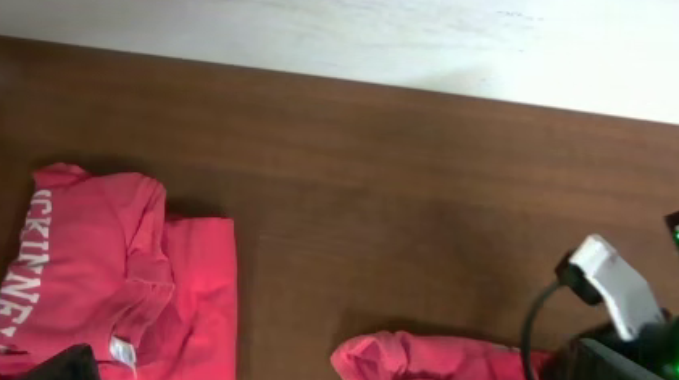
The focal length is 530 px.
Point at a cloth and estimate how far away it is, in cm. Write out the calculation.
Position in the image: (120, 280)
Edges: (7, 273), (234, 285)
Apparent span = √((234 - 7)² + (285 - 273)²) = 227 px
True span ≈ 21.7 cm
Depth = focal length · true span / apparent span = 530 · 21.7 / 227 = 50.7 cm
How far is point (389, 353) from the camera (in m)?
0.495
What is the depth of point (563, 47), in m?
0.567
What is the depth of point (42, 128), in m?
0.645
